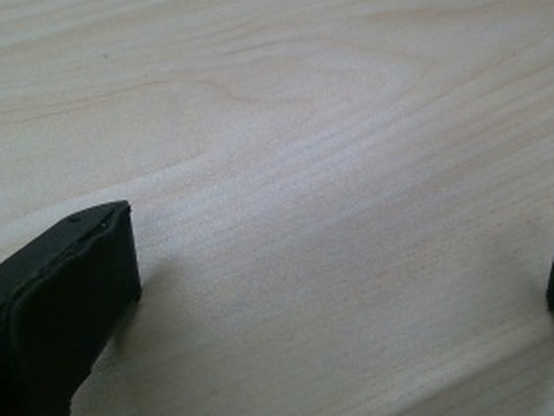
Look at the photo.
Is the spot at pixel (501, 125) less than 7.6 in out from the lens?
yes

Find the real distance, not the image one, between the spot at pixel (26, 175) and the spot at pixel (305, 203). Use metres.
Straight line: 0.073 m.

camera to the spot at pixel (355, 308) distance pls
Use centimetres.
It's about 9.7 cm away.

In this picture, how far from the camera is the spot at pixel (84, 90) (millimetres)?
Close to 127 mm.

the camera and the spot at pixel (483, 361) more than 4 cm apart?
yes

